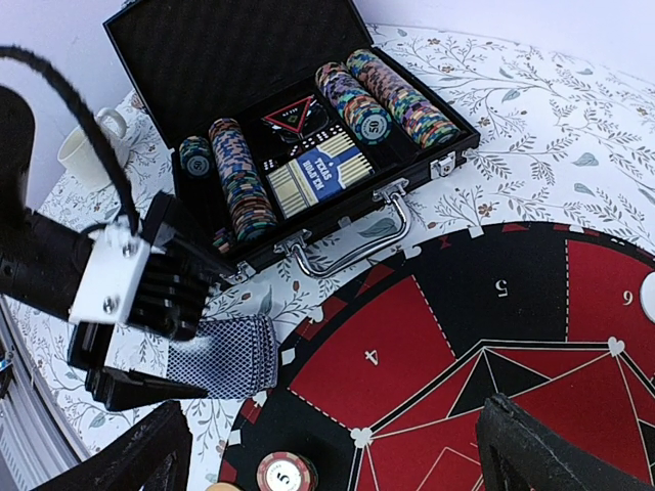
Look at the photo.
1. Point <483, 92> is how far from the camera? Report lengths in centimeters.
Depth: 35.2 centimeters.
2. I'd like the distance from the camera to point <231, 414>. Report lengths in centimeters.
Maybe 26.1 centimeters.
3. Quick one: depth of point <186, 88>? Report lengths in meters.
The depth is 0.386 meters.
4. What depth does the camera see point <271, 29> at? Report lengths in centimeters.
About 37.9 centimeters from the camera.
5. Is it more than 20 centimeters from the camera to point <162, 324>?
no
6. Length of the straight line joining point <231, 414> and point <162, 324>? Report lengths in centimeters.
The distance is about 17.8 centimeters.
